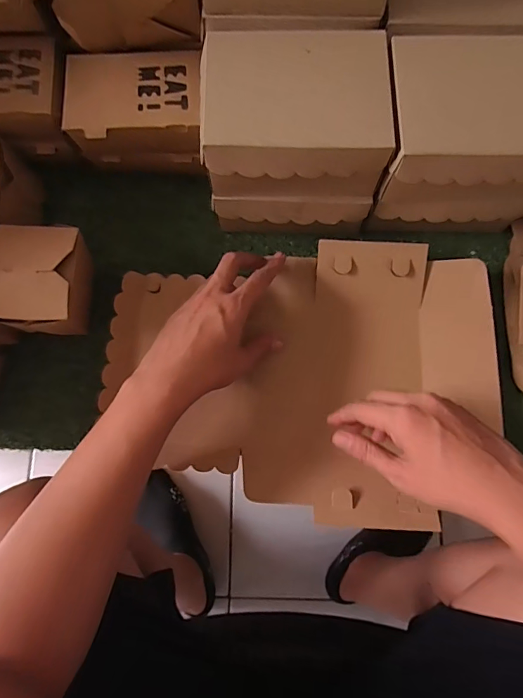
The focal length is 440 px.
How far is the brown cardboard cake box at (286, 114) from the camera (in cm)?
41.3
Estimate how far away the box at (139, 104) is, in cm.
47.1
